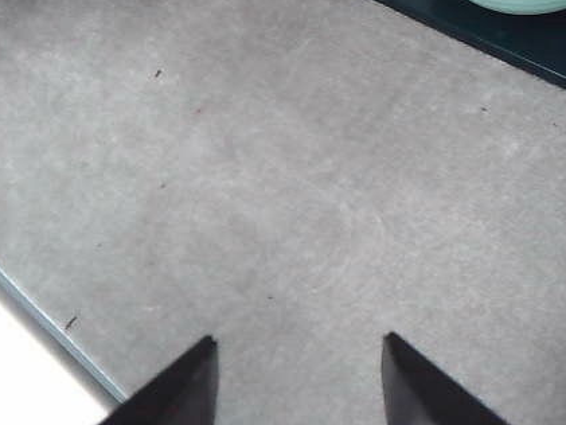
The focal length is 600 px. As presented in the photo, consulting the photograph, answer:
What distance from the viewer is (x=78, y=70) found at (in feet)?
1.31

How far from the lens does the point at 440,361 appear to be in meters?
0.27

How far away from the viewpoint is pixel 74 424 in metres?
0.32

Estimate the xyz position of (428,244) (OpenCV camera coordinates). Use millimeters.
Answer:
(70, 15, 290)

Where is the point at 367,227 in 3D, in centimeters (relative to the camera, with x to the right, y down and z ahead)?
(4.2, 0.8, 30.2)

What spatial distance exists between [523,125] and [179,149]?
0.19 metres

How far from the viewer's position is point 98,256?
349 millimetres

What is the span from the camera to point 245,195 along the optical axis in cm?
33.0

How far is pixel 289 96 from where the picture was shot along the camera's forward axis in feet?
1.12

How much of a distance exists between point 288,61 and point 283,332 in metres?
0.16

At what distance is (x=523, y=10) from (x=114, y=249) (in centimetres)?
24.6

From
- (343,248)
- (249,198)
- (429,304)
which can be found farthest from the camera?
(249,198)

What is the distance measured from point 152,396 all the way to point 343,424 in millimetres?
199

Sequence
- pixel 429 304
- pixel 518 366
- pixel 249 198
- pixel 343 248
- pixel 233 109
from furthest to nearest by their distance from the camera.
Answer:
pixel 233 109 → pixel 249 198 → pixel 343 248 → pixel 429 304 → pixel 518 366

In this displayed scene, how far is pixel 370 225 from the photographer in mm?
302

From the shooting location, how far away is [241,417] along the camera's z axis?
293mm

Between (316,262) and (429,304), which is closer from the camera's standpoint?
(429,304)

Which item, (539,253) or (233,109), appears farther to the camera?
(233,109)

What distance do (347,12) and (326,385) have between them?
0.21m

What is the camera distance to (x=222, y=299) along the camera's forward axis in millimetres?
316

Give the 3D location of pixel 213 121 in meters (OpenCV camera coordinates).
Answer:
(-0.041, -0.053, 0.353)

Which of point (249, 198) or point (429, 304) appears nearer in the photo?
point (429, 304)

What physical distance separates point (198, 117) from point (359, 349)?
16.5cm
